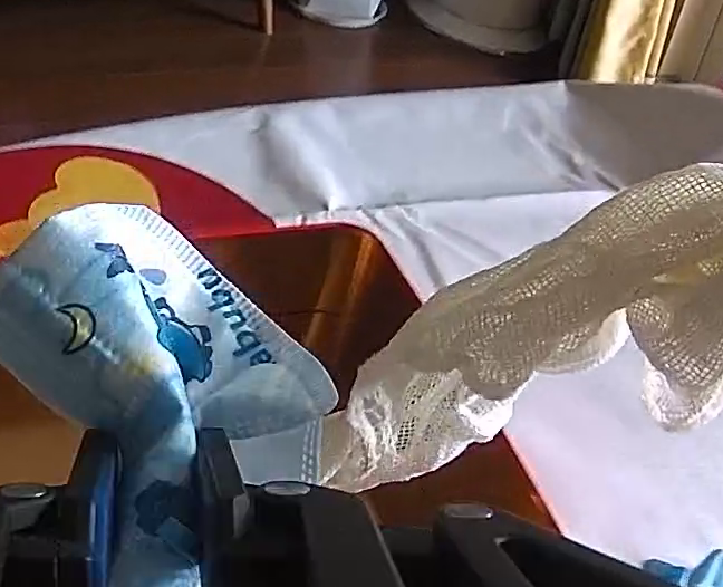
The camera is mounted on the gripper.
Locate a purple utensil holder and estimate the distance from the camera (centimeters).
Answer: I don't see a purple utensil holder.
